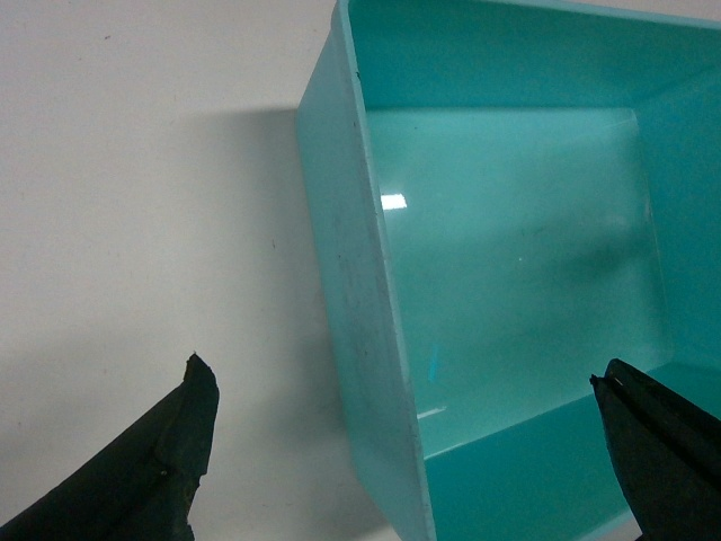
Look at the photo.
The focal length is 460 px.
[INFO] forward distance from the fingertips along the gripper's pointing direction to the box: 0.233 m
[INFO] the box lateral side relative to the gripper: Right
